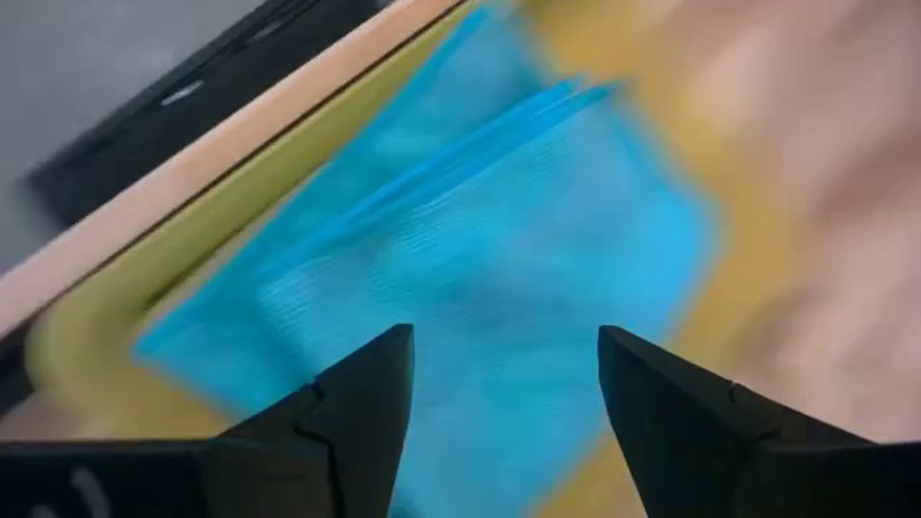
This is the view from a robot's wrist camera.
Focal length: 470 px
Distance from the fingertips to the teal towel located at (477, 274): 7.9 centimeters.
